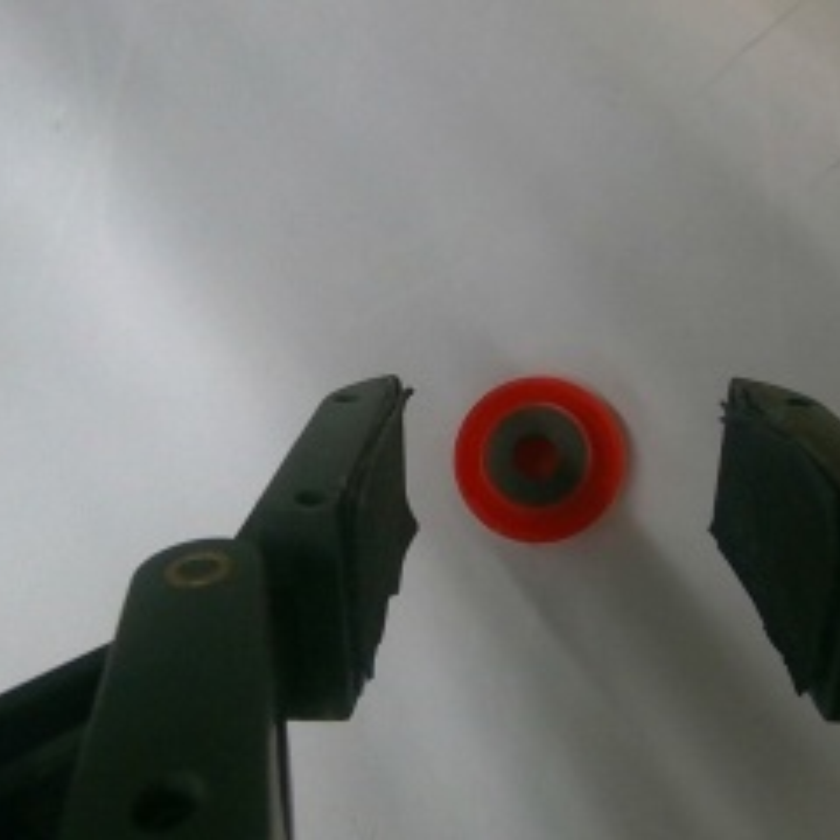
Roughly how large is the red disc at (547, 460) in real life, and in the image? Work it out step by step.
Real size ≈ 2.9 cm
Opposite edges: (456, 460), (624, 460)
Size in pixels = 624 − 456 = 168 px
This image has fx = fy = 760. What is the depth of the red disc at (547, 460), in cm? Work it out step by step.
Distance = focal length × real size / size in pixels = 760 × 2.9 / 168 = 13.1 cm
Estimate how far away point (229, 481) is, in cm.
14.5
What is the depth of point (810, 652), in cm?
8.0
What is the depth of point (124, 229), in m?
0.16
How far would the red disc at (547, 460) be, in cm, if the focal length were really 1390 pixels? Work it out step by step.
Distance = focal length × real size / size in pixels = 1390 × 2.9 / 168 = 24.0 cm
